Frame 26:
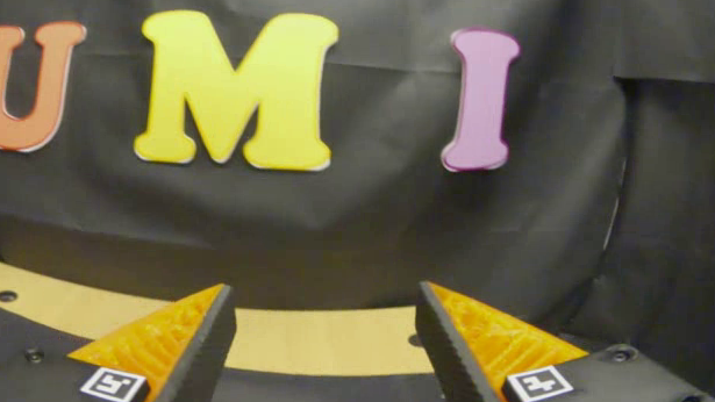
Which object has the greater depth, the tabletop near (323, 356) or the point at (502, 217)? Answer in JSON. {"answer": "point at (502, 217)"}
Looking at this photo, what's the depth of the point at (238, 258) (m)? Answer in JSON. {"answer_m": 0.684}
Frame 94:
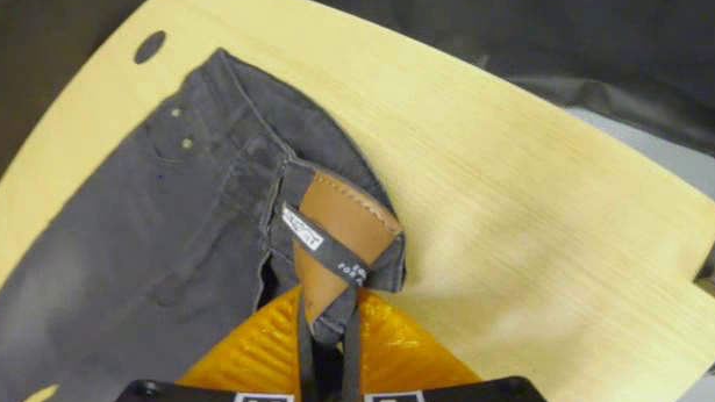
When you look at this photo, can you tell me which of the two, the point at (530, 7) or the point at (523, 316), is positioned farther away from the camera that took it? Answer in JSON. {"answer": "point at (530, 7)"}
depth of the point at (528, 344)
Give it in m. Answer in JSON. {"answer_m": 0.171}
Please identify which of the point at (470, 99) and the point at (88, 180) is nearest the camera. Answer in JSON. {"answer": "point at (470, 99)"}
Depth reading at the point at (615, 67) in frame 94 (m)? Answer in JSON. {"answer_m": 0.661}
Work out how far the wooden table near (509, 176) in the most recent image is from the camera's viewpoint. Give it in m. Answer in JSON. {"answer_m": 0.201}
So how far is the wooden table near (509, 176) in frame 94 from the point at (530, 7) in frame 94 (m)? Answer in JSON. {"answer_m": 0.659}
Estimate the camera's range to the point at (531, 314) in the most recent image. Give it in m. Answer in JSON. {"answer_m": 0.176}
